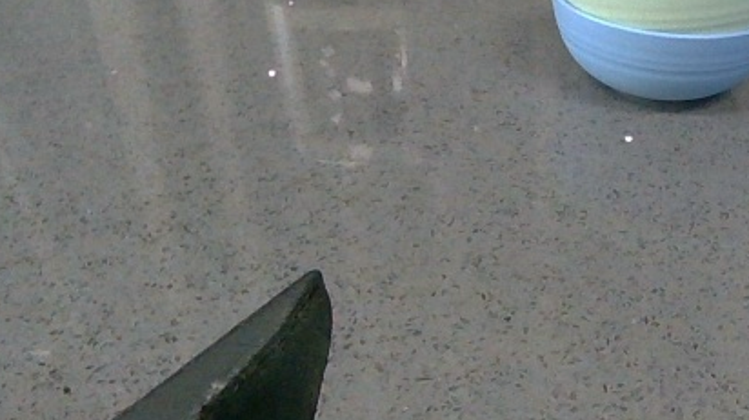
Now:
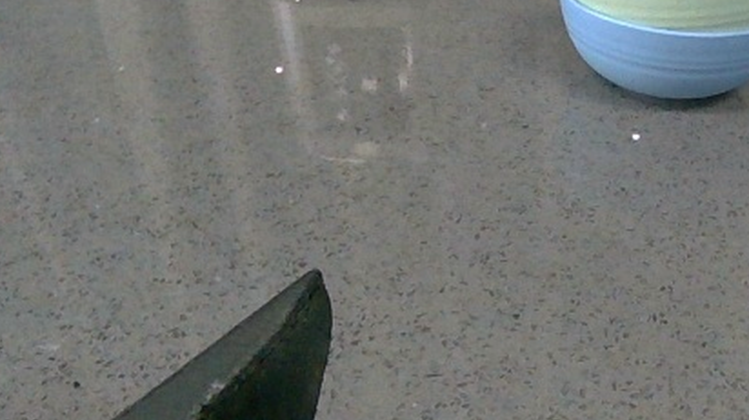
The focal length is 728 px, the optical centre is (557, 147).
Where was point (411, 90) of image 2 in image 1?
[404, 92]
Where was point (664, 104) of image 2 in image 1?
[657, 106]
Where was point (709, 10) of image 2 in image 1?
[701, 11]
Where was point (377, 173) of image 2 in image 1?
[369, 176]
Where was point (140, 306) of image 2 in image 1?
[132, 311]
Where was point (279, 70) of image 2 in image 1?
[272, 73]
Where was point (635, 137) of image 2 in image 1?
[628, 139]
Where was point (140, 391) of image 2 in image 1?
[131, 396]
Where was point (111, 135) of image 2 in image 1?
[103, 139]
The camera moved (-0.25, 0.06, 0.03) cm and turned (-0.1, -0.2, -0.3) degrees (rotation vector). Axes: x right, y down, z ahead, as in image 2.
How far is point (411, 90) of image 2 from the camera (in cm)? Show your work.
In image 1: (404, 92)
Lens distortion: small
With the camera's turn undone = (404, 92) rotated by (0.1, 0.2, 0.3) degrees = (407, 90)
Shift in x = 407 - 411 = -4 px, too small to triangulate
Depth by eye ≈ 41.3 cm
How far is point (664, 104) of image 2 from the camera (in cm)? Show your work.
In image 1: (657, 106)
Lens distortion: small
With the camera's turn undone = (657, 106) rotated by (0.1, 0.2, 0.3) degrees = (660, 105)
Shift in x = 660 - 664 = -4 px, too small to triangulate
Depth by eye ≈ 40.9 cm
